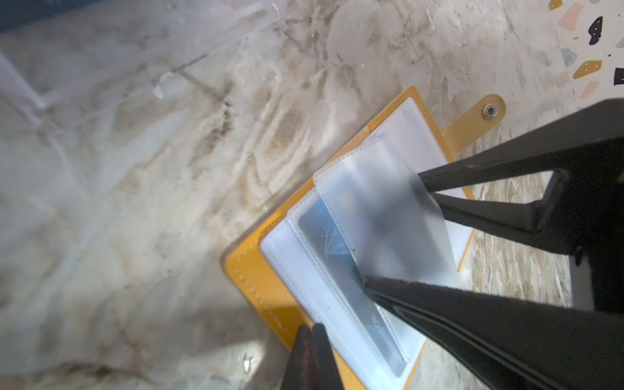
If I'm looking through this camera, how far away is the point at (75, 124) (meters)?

0.074 m.

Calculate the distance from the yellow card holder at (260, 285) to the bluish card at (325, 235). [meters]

0.032 m.

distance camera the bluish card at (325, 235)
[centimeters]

10.6 cm.

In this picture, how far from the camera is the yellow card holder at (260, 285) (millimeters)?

91 mm.

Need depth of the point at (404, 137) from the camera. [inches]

6.0 in.

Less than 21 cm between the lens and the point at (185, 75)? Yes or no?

Yes.

